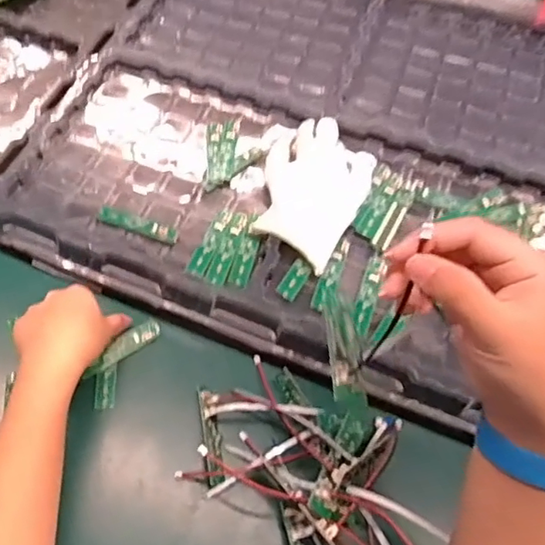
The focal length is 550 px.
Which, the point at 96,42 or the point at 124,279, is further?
the point at 96,42

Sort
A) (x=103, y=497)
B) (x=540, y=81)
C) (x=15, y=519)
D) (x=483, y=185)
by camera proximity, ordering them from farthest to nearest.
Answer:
(x=540, y=81) → (x=483, y=185) → (x=103, y=497) → (x=15, y=519)

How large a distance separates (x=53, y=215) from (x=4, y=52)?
1.142 ft

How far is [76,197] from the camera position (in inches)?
21.23

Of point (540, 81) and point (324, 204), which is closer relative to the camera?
point (324, 204)

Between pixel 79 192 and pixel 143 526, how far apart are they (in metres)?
0.326

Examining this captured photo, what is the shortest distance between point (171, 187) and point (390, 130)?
0.242m

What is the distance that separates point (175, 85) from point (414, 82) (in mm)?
287

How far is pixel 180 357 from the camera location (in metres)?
0.510

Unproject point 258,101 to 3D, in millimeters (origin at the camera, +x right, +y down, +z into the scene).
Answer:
(-22, -195, 636)

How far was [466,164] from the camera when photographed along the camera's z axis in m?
0.616

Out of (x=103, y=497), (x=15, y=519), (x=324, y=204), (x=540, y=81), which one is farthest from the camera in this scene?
(x=540, y=81)

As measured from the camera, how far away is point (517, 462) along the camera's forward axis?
1.045 ft

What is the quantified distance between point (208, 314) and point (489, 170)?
0.325 m

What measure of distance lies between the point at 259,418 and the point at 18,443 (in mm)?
215

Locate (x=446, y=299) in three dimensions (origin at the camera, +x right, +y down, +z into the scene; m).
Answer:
(0.080, 0.013, 0.287)

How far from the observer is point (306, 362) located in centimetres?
48.8

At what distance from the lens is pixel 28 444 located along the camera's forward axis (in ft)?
1.155

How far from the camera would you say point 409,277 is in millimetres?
300

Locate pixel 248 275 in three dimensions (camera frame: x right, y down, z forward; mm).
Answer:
(-26, 3, 514)

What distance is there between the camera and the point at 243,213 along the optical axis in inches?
21.56

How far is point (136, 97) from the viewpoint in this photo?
619 millimetres
